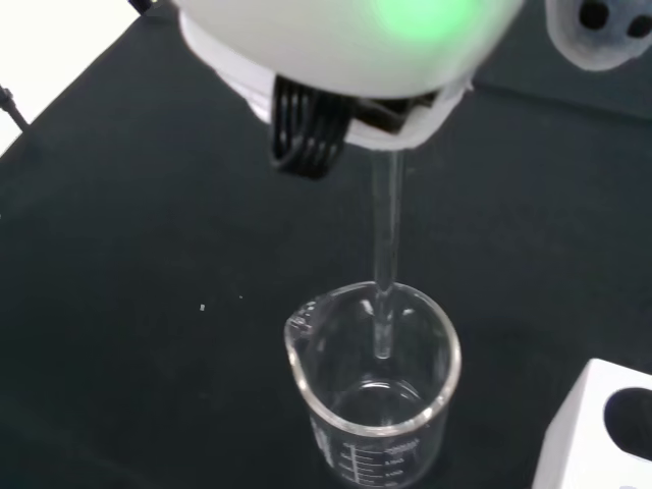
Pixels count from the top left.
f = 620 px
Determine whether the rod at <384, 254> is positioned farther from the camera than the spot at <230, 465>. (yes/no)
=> Yes.
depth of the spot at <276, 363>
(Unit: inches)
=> About 14.3 in.
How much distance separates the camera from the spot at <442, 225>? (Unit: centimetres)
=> About 41.1 cm.
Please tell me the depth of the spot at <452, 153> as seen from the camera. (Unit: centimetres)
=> About 44.8 cm.
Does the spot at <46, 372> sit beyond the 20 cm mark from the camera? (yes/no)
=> Yes.
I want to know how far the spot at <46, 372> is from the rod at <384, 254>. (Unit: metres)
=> About 0.217 m.
